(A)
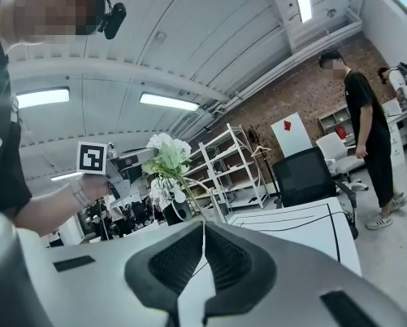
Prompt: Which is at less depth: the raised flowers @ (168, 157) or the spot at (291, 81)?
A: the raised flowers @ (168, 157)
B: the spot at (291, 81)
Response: A

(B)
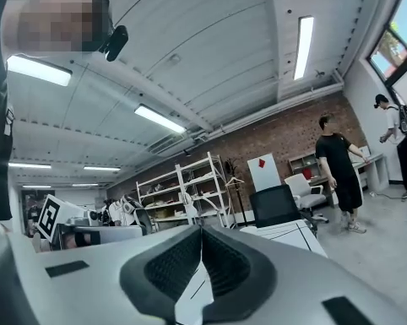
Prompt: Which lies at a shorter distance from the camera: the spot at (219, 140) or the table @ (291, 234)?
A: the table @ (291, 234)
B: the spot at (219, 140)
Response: A

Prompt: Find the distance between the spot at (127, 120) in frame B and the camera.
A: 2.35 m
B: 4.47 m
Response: A

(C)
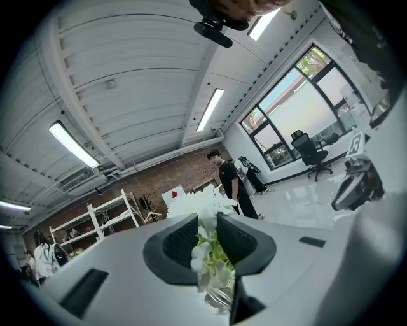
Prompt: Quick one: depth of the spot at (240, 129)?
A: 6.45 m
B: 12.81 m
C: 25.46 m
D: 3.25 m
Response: D

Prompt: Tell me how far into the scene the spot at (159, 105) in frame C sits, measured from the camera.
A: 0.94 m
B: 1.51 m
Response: B

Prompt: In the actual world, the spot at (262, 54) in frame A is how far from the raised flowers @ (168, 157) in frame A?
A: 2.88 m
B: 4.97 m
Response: A

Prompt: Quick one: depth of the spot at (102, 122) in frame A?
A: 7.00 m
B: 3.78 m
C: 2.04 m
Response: C

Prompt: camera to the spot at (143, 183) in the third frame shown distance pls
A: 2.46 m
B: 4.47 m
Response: A

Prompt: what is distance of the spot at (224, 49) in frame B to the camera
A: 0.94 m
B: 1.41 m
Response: B

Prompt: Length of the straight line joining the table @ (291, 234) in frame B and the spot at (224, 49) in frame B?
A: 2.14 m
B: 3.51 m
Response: A

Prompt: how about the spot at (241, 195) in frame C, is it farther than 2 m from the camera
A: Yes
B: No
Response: B

